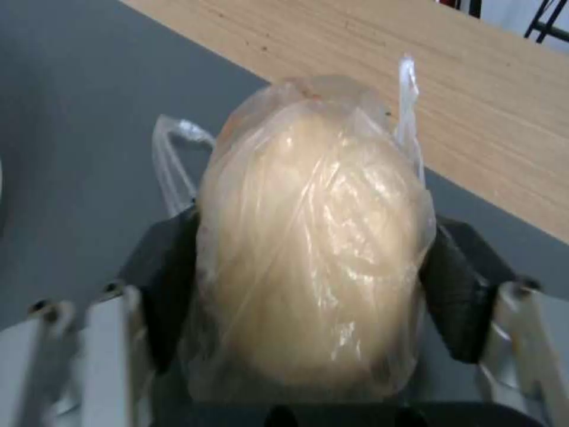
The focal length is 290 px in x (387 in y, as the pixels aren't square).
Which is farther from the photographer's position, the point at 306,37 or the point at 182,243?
the point at 306,37

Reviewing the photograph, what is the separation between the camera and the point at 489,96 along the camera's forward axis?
215 millimetres

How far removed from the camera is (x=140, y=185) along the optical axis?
5.00 inches

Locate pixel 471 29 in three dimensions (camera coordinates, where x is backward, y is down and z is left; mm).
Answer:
(-281, -135, -184)

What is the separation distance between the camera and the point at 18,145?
130mm

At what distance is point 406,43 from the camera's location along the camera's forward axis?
0.798 ft

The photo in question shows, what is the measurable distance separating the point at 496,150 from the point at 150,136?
206 mm

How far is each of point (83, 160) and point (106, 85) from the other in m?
0.047

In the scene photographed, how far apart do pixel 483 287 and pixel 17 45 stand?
9.57 inches

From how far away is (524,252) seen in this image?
0.137 m

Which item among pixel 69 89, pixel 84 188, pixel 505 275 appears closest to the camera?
pixel 505 275

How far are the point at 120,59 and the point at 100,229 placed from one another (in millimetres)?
100

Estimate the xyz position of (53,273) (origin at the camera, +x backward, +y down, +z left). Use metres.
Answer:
(-0.102, 0.016, 0.083)

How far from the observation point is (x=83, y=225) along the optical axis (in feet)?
0.371

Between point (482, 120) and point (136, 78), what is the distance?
0.736ft

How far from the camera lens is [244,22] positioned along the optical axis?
0.223 meters

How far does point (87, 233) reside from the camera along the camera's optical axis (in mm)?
112

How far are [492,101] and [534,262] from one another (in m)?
0.117

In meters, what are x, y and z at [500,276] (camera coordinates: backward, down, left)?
(-0.079, 0.013, -0.060)

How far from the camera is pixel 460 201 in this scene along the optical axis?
0.148 m

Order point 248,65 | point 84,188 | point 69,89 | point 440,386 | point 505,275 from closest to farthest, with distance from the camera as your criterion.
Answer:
point 505,275 → point 440,386 → point 84,188 → point 69,89 → point 248,65

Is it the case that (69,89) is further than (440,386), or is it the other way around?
(69,89)

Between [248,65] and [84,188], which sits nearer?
[84,188]
